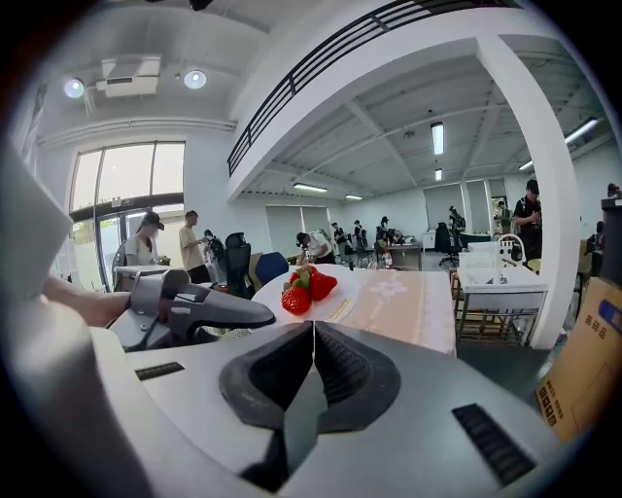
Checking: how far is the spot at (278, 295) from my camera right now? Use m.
0.21 m
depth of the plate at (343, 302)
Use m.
0.16 m
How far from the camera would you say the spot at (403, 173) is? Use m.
4.14 m
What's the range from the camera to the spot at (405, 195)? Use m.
5.14 m
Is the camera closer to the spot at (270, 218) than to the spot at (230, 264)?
nope
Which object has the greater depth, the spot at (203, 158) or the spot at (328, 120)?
the spot at (203, 158)
